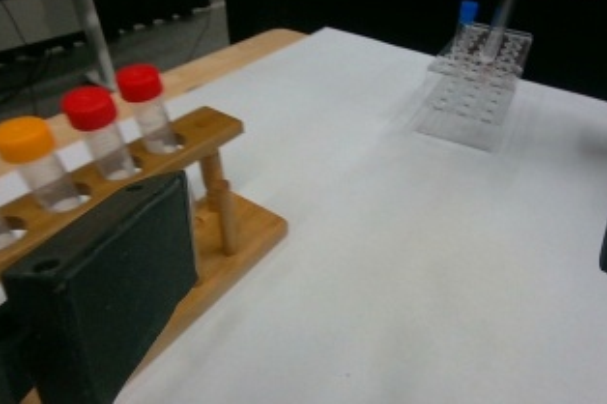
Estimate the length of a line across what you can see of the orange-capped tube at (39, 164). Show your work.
Actual size ≈ 4.6 cm
Endpoints: (9, 120), (70, 207)
Apparent size = √((70 - 9)² + (207 - 120)²) = 106 px
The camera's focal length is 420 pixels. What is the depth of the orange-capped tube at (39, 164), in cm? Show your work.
Depth = focal length × actual size / apparent size = 420 × 4.6 / 106 = 18.2 cm
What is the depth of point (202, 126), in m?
0.26
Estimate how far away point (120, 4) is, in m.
2.09
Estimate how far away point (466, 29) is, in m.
0.45
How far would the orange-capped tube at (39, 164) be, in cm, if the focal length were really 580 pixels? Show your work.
Depth = focal length × actual size / apparent size = 580 × 4.6 / 106 = 25.2 cm
